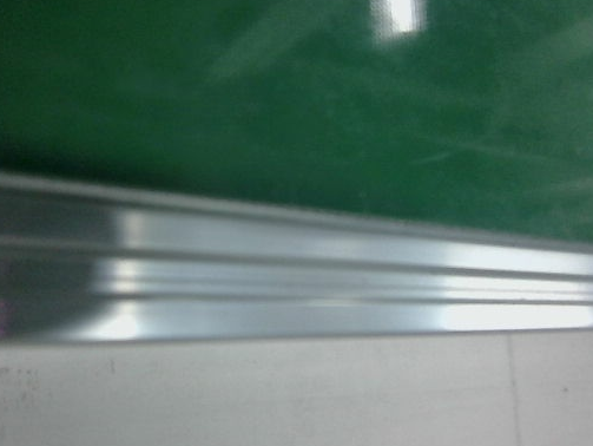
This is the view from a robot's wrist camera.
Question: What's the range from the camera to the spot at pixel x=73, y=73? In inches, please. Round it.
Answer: It's about 4 in away.

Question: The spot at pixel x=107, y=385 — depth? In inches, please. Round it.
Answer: Roughly 10 in.

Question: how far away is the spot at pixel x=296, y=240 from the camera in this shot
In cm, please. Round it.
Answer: Around 10 cm.

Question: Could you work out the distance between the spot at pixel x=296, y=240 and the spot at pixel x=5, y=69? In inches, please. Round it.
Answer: Roughly 2 in.

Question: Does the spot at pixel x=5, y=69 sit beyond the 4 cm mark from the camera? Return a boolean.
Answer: True

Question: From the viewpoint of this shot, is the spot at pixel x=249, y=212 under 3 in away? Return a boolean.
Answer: False

